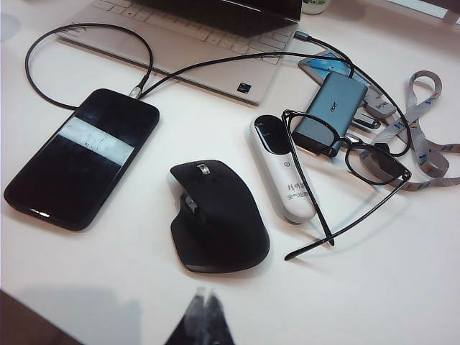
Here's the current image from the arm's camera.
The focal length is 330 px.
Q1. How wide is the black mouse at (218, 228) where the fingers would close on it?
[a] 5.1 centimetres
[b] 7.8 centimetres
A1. b

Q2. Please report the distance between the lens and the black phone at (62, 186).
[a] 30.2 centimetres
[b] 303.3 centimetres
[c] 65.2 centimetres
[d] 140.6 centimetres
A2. a

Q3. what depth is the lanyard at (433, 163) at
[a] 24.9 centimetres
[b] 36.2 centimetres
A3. b

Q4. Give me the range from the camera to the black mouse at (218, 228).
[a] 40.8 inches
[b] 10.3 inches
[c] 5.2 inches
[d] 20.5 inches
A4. b

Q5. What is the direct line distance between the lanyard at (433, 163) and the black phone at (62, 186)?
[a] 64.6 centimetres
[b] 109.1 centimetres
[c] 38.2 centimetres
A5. c

